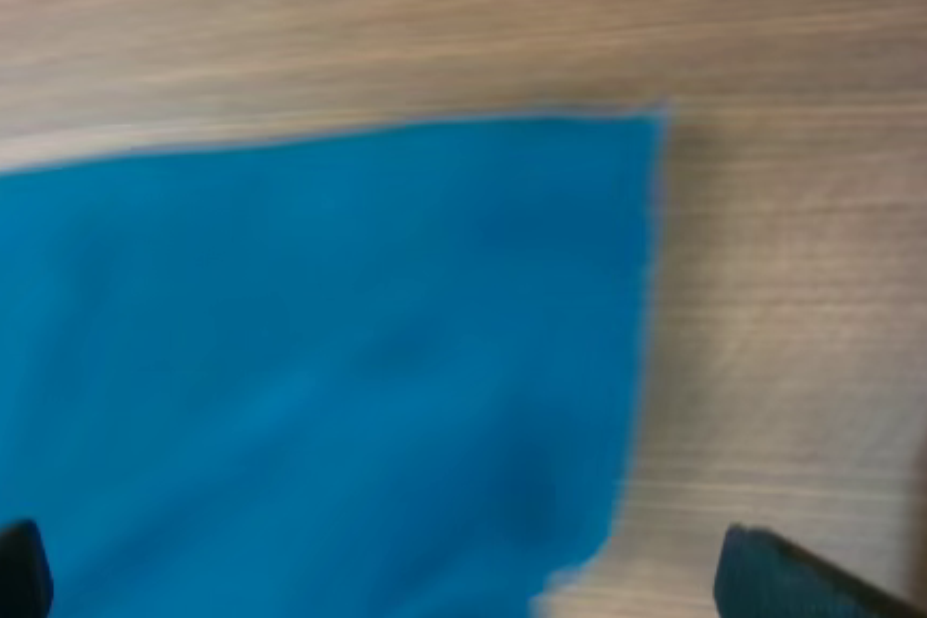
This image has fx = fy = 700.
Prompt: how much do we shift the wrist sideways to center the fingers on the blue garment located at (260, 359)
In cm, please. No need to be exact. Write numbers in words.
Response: left: four centimetres

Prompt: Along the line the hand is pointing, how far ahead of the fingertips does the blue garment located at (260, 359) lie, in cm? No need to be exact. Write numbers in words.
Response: eleven centimetres

